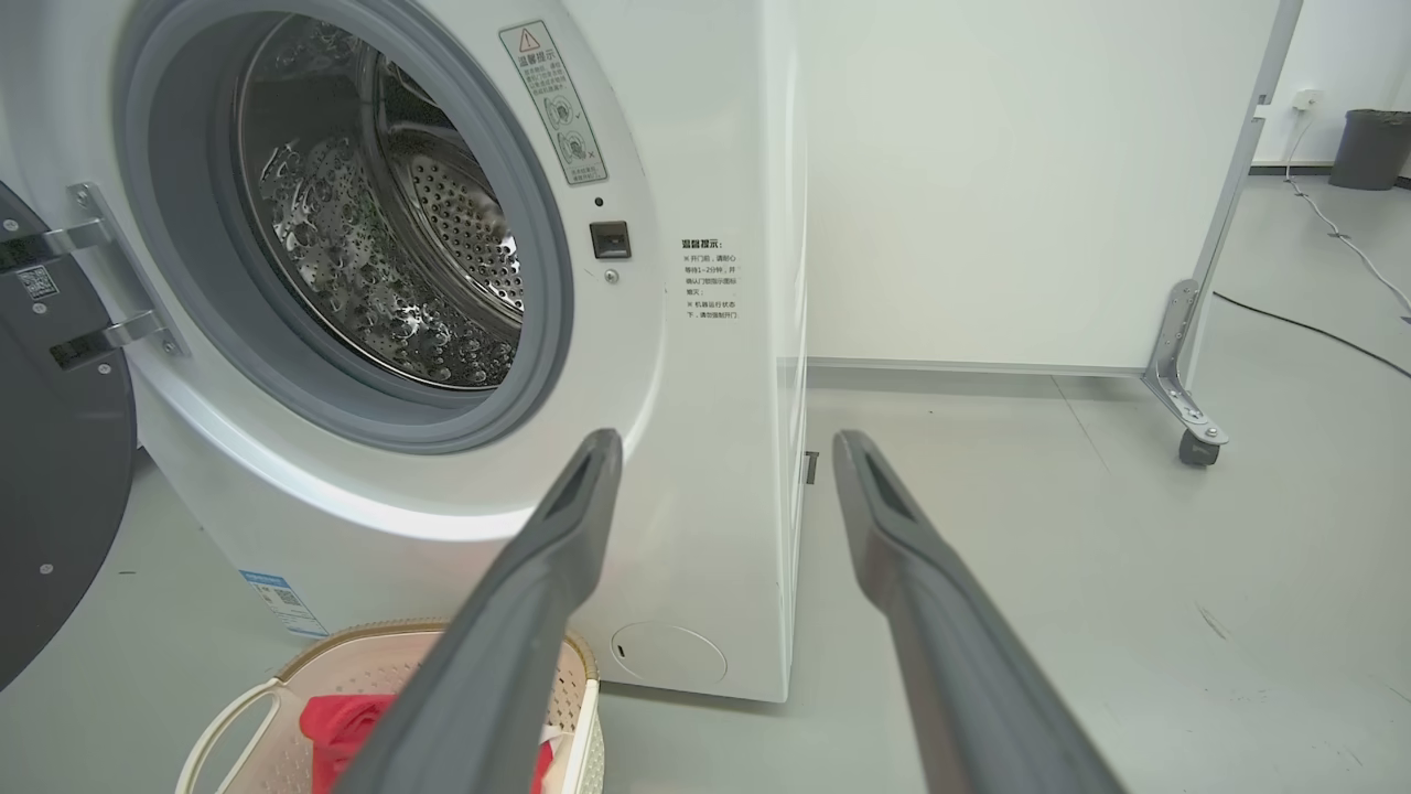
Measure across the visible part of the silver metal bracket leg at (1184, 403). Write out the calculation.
True size ≈ 24.2 cm
Edges: (1166, 308), (1196, 464)
Apparent size = sqrt((1196 - 1166)^2 + (464 - 308)^2) = 159 px
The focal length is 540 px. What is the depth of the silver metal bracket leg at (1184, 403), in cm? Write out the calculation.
Distance = focal length * true size / apparent size = 540 * 24.2 / 159 = 82.2 cm
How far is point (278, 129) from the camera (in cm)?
47.0
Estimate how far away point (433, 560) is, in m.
0.477
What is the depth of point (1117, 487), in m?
0.758
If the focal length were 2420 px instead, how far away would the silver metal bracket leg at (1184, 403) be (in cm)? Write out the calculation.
Distance = focal length * true size / apparent size = 2420 * 24.2 / 159 = 368.3 cm
